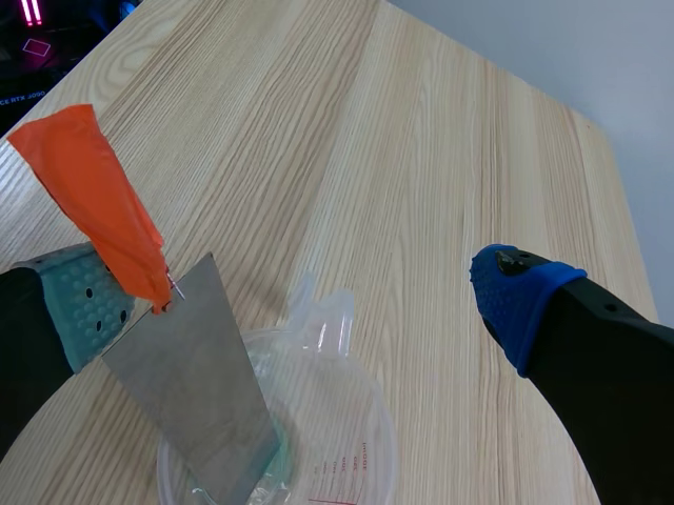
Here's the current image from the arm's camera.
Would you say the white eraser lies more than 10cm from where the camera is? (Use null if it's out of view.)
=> null
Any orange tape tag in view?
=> yep
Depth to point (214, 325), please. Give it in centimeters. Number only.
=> 14.1
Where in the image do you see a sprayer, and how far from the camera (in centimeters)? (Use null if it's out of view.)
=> null
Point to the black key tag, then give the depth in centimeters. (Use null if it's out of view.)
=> null
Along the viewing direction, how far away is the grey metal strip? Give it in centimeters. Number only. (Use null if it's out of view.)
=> 14.4
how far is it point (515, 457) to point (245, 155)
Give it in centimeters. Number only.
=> 30.3
